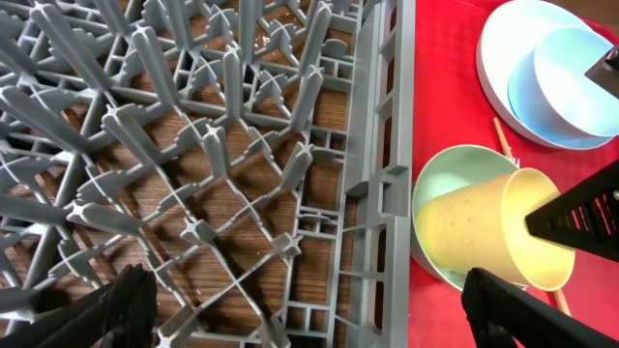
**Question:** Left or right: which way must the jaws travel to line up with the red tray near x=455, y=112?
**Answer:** right

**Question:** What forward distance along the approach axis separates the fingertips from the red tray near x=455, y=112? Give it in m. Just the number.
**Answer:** 0.248

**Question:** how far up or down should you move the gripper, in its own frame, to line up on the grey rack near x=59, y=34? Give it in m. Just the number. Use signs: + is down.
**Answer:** -0.066

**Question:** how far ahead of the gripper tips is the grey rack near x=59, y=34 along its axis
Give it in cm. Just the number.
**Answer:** 13.1

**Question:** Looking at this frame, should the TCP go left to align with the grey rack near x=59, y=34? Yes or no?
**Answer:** Yes

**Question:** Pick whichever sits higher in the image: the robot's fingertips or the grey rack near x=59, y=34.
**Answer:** The grey rack near x=59, y=34

